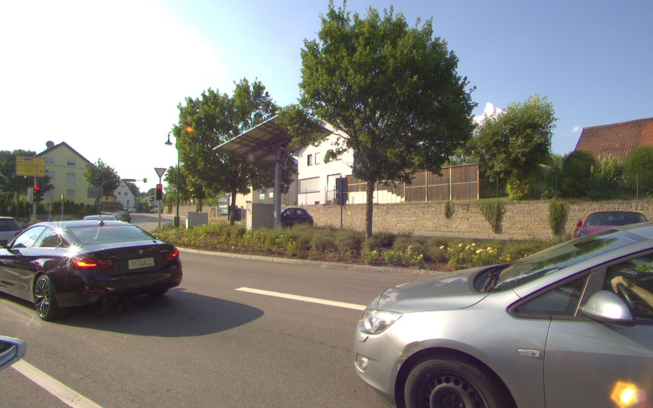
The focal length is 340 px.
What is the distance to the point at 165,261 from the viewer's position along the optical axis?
5.43 meters

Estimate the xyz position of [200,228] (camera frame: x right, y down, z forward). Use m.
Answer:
(-7.52, 1.40, 20.24)

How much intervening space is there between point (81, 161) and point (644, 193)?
74646 mm

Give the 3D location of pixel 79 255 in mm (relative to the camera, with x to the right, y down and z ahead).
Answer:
(-3457, 693, 4731)

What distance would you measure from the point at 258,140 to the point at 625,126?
39454mm

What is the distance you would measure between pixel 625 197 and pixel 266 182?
750 inches

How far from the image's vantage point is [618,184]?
1839 cm

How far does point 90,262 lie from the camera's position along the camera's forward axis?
15.4 feet

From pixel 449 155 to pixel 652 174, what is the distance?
13.6m

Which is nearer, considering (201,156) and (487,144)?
(201,156)

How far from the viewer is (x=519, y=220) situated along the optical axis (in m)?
20.0

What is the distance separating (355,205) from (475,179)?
10190 mm

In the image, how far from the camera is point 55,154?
2309 inches

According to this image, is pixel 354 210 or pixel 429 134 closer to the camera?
pixel 429 134

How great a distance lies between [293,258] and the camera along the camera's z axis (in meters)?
10.4

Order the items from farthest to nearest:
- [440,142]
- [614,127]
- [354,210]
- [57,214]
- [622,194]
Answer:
[57,214], [614,127], [354,210], [622,194], [440,142]

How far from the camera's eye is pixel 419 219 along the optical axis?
2514 centimetres

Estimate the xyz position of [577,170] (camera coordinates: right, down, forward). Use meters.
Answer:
(13.99, -1.81, 18.99)

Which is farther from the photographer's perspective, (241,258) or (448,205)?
(448,205)

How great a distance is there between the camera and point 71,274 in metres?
4.47

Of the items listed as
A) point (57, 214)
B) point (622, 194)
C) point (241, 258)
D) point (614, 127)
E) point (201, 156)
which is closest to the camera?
point (241, 258)

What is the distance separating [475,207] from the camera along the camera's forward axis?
2204 centimetres

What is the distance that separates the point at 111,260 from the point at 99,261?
14 centimetres
